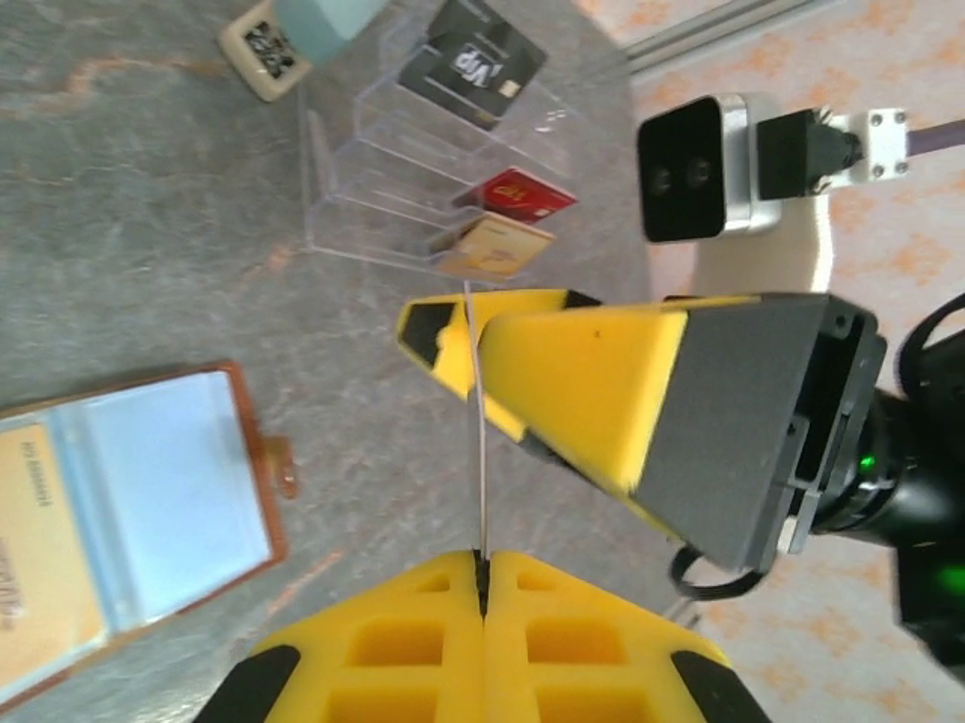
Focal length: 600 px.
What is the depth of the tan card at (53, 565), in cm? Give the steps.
Physical size: about 7.9 cm
Edges: (53, 455), (53, 672)
Size in the image = 672 - 455 = 217 px
Depth = focal length * physical size / size in the image = 600 * 7.9 / 217 = 21.8 cm
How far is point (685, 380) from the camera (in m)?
0.109
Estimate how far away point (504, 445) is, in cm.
47.5
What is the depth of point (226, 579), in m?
0.272
